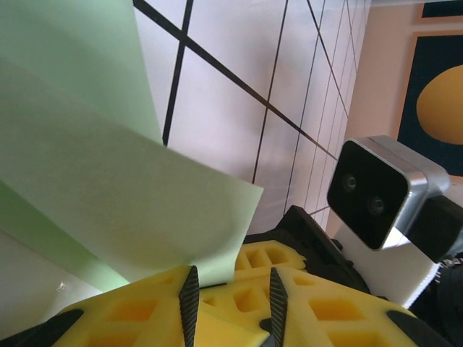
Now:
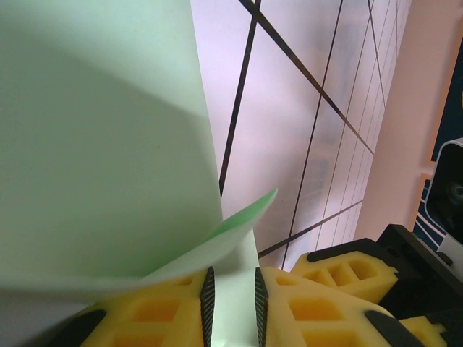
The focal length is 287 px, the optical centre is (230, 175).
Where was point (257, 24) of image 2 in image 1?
[186, 47]
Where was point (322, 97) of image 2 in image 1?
[268, 110]
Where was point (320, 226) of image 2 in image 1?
hidden
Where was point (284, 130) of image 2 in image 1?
[226, 142]
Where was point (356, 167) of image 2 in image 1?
[318, 173]
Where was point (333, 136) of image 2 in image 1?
[286, 145]
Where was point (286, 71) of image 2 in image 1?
[223, 88]
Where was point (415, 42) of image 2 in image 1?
[373, 55]
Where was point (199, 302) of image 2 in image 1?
on the gripper
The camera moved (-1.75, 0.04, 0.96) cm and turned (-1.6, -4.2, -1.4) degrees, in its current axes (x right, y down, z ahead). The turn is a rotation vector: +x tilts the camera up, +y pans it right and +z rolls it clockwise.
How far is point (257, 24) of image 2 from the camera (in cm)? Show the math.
In image 1: (186, 47)
Lens distortion: small
With the camera's turn undone = (186, 47) rotated by (1.6, 4.2, 1.4) degrees = (210, 38)
Shift in x = 210 - 257 = -47 px
Pixels from centre = 210 - 230 = -20 px
Depth = (focal length * move right - pixels from centre * move ahead) / shift = (287 * (-1.75) - (-20) * 0.96) / (-47) = (-502.25 - (-19.2)) / (-47) = -483.05 / (-47) = 10.3 cm
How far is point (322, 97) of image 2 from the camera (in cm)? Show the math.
In image 1: (268, 110)
Lens distortion: small
With the camera's turn undone = (268, 110) rotated by (1.6, 4.2, 1.4) degrees = (292, 102)
Shift in x = 292 - 322 = -30 px
Pixels from centre = 292 - 230 = 62 px
Depth = (focal length * move right - pixels from centre * move ahead) / shift = (287 * (-1.75) - 62 * 0.96) / (-30) = (-502.25 - 59.52) / (-30) = -561.77 / (-30) = 18.7 cm
